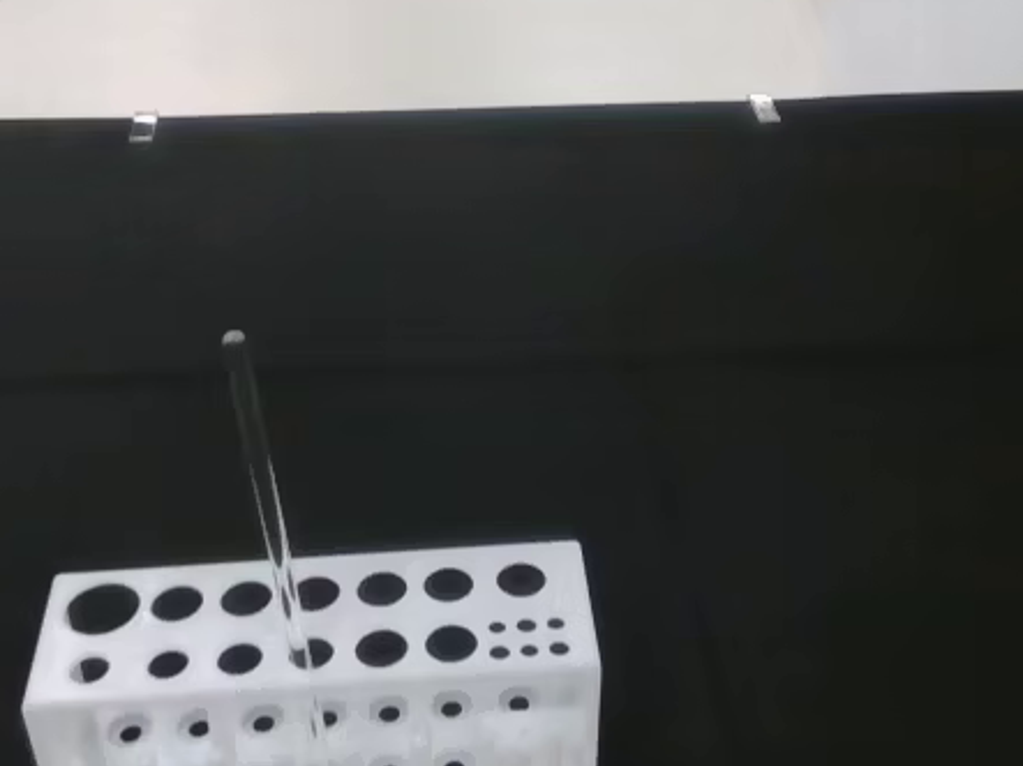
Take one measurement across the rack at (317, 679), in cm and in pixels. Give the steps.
Actual size ~ 22.8 cm
Opposite edges: (28, 677), (601, 677)
Apparent size = 601 - 28 = 573 px
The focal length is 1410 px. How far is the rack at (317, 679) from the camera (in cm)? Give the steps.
Distance from the camera = focal length * actual size / apparent size = 1410 * 22.8 / 573 = 56.1 cm
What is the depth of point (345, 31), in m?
2.681
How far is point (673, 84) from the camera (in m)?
2.547
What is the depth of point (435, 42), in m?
2.657
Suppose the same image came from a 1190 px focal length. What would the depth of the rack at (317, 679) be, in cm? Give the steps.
Distance from the camera = focal length * actual size / apparent size = 1190 * 22.8 / 573 = 47.4 cm
